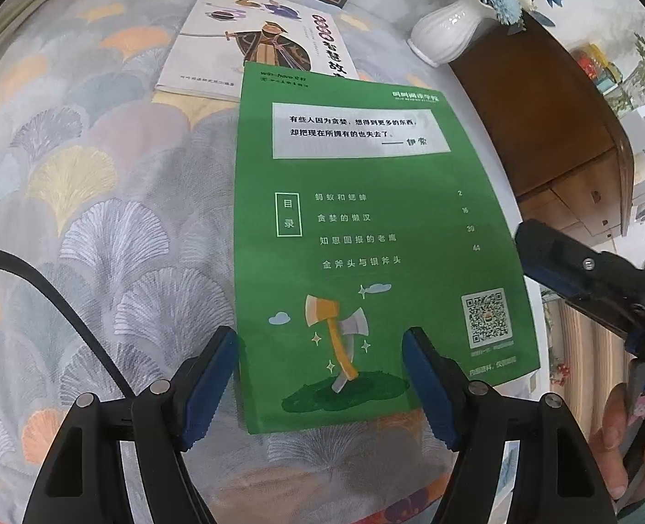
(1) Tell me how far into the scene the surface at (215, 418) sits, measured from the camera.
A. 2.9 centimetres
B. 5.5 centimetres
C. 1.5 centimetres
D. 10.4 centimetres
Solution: D
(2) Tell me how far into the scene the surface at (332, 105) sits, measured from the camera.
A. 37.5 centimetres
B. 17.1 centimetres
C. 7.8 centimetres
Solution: B
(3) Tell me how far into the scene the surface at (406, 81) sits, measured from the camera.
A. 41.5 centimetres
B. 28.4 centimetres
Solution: B
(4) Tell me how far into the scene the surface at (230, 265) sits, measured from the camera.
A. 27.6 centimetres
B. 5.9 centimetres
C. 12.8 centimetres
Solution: C
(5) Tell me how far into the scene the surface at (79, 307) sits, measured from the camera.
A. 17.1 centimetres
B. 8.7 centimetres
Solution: B
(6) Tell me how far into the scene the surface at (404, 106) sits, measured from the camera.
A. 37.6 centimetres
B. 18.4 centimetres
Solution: B
